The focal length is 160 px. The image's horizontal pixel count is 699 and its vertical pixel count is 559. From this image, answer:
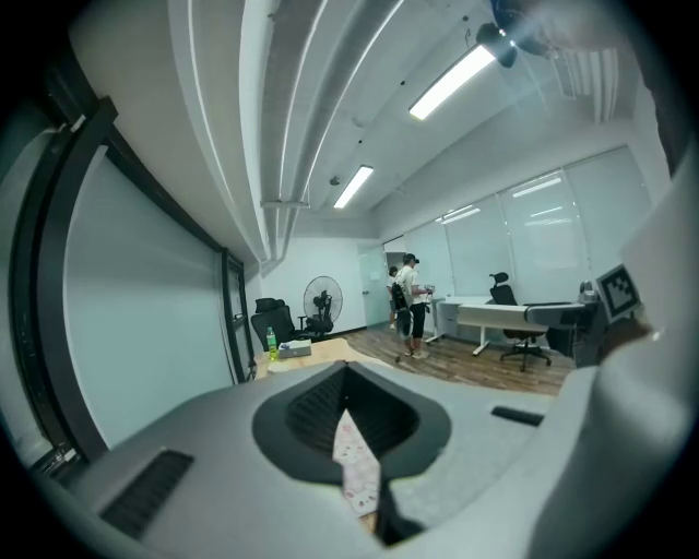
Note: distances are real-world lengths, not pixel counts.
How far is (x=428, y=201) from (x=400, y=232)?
3.236ft

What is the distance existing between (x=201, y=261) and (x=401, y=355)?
9.064ft

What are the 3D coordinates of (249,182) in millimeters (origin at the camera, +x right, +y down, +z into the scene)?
(-694, -676, 941)

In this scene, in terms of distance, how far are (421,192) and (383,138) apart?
4.702 ft

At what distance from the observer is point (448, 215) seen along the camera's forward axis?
8.453 feet

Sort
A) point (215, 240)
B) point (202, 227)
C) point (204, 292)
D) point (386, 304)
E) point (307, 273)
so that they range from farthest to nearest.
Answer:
point (386, 304) → point (307, 273) → point (215, 240) → point (204, 292) → point (202, 227)

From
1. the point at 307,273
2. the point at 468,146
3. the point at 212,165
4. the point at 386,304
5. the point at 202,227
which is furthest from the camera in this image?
the point at 386,304

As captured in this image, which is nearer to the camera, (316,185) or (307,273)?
(316,185)

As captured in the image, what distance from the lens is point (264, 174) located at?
853mm

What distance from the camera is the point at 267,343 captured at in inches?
64.36

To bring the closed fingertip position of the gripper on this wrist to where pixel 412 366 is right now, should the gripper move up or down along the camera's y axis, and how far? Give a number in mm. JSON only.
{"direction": "down", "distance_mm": 1119}

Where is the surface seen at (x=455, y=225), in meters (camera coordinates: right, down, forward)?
(1.829, -0.945, 2.478)

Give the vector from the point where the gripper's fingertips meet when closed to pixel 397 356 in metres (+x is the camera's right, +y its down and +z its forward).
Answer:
(0.731, 1.147, 2.285)

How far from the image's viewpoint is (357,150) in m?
2.182

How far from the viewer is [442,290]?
2838 mm

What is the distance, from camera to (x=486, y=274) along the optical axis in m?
2.105

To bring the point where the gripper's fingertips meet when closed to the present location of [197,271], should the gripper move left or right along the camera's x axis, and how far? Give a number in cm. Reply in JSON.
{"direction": "left", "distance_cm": 117.3}

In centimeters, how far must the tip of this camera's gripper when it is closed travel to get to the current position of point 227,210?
115.0

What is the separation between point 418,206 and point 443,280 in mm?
1578

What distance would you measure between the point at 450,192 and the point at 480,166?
672mm

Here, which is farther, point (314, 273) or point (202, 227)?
point (314, 273)

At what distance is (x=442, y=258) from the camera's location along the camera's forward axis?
2.787 meters

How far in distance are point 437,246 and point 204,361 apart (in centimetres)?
358.2

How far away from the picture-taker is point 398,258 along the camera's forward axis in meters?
4.178

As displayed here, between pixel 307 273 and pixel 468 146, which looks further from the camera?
pixel 307 273

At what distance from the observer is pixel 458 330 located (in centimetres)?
255.1

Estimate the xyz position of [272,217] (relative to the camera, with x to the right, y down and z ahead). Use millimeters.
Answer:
(-749, -606, 1456)
